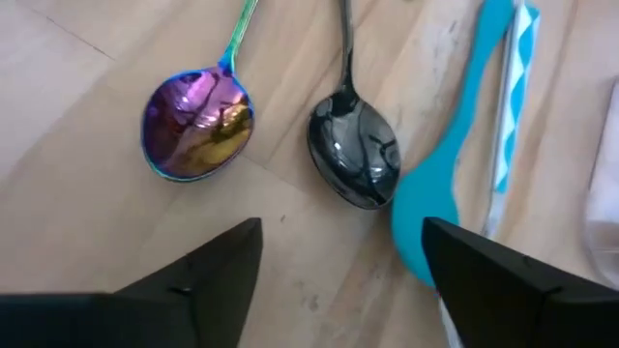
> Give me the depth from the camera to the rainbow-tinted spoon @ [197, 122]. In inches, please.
3.9 in
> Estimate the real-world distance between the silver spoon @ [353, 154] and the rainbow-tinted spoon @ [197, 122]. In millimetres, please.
53 mm
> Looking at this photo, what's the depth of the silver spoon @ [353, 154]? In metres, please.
0.111 m
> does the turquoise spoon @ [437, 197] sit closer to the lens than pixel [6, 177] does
No
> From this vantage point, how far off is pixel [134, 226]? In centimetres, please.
9.9 cm
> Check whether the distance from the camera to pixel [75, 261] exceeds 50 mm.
Yes
